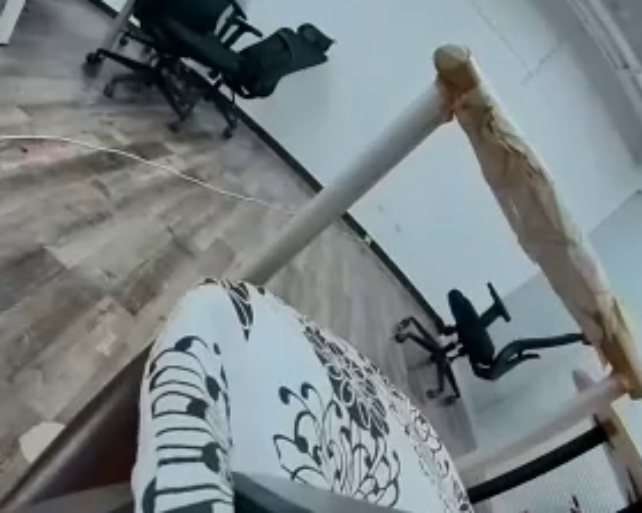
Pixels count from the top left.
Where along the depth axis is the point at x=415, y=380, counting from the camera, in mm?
roughly 2058 mm
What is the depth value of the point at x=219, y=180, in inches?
roughly 63.6 in
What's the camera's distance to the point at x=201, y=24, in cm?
roughly 169.0 cm
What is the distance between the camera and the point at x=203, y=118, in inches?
roughly 82.9 in
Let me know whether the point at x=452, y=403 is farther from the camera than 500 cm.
no
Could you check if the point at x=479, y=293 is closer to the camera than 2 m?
no
